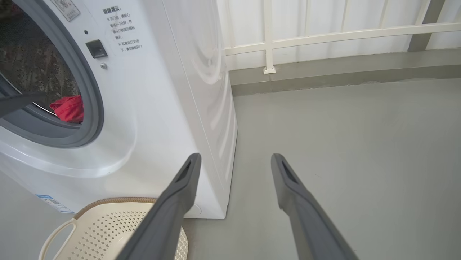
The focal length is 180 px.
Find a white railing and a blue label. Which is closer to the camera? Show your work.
White railing: pixel (323, 37), depth: about 94.4 cm
Blue label: pixel (50, 203), depth: about 53.7 cm
Compare the depths: 53.7 < 94.4
Closer to the camera: blue label
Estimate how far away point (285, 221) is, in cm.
46.4
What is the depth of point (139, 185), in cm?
39.9
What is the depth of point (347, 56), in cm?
104.8
